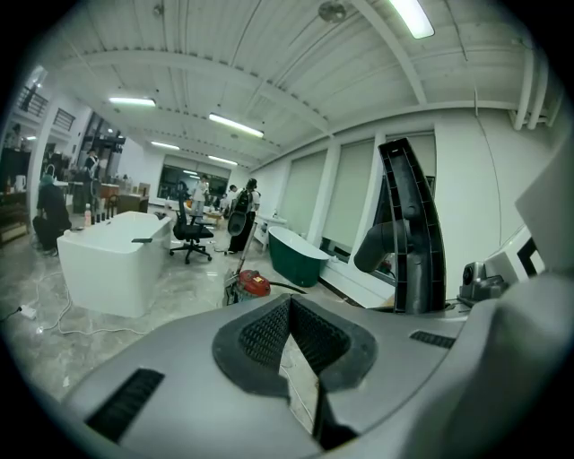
**Has the spot at column 268, row 132 got more than 6 feet of space between it and the camera?**
Yes.

**Are the camera and the spot at column 231, row 246 less than 4.3 feet apart?**
No.

**Tell which is farther away: the spot at column 283, row 212 or the spot at column 283, row 277.**
spot at column 283, row 212

**How far is the spot at column 283, row 277 located from the spot at column 304, row 287? [feet]**
1.2

**Find the distance between the spot at column 287, row 277 and the camera. [feet]**
6.7

**Camera-to-spot at column 304, row 287 range? [feet]**
6.3

